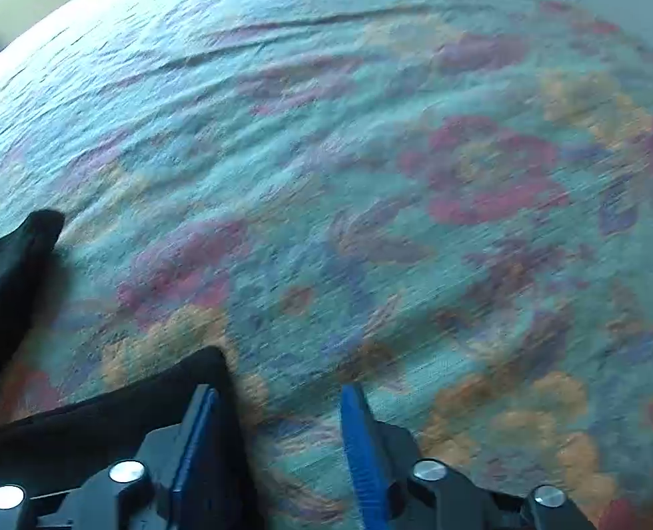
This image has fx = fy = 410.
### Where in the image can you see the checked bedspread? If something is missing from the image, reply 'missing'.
missing

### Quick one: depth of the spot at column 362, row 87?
0.243 metres

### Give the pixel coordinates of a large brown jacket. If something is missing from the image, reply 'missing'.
missing

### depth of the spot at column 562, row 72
0.219 metres

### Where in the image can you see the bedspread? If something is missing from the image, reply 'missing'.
column 412, row 160

